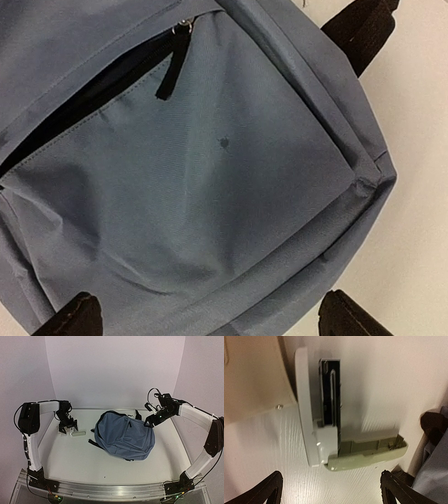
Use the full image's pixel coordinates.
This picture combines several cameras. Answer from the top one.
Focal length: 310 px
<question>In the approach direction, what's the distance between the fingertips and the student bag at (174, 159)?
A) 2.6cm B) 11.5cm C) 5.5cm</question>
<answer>B</answer>
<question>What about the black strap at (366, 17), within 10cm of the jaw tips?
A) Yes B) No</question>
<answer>B</answer>
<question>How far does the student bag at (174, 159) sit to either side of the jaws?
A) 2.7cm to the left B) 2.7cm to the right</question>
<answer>A</answer>
